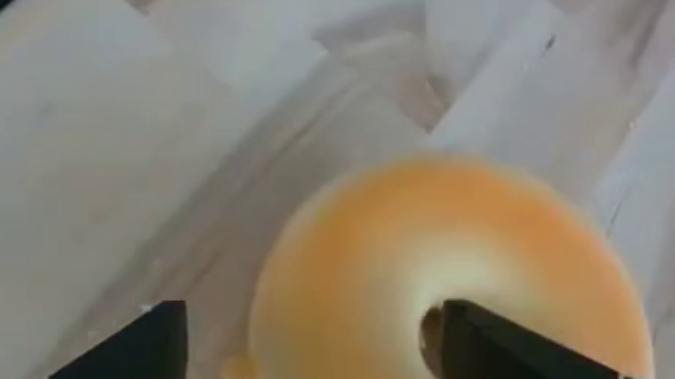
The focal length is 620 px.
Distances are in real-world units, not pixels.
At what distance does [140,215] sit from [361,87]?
66 mm

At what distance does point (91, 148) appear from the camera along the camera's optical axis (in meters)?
0.139

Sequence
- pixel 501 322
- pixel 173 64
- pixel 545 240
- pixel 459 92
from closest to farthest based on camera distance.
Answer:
pixel 501 322
pixel 545 240
pixel 173 64
pixel 459 92

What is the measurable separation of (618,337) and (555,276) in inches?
0.67

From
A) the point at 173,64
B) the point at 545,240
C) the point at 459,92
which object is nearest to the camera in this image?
the point at 545,240

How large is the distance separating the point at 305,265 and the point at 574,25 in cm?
12.5

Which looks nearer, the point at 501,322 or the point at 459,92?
the point at 501,322

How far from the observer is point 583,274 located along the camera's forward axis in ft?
0.424

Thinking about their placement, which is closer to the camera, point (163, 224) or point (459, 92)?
point (163, 224)

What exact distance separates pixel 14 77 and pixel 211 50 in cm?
4.7

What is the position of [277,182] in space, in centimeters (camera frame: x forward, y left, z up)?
(15.0, 1.5, 0.2)

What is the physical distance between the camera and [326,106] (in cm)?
16.1

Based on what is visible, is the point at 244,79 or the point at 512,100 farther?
the point at 512,100

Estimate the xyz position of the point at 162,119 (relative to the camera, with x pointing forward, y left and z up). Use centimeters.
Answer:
(14.6, 4.2, 1.7)

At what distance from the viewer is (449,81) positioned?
0.174 meters

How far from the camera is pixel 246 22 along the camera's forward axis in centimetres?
16.2

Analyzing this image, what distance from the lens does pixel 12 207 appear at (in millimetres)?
129

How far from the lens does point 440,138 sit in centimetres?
16.7

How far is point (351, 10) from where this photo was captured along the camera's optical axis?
172mm

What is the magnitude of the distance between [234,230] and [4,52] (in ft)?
0.224

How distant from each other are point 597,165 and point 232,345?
11.2cm

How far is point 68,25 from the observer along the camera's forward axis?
0.482 ft

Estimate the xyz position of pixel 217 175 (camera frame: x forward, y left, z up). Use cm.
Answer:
(14.6, 2.9, 0.3)
